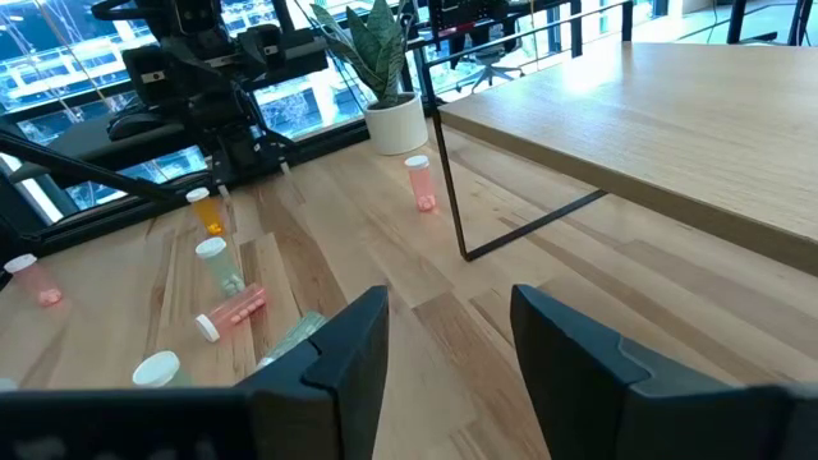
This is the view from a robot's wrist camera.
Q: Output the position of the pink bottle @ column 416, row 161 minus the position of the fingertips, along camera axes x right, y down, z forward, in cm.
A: (-1.2, -10.1, 37.3)
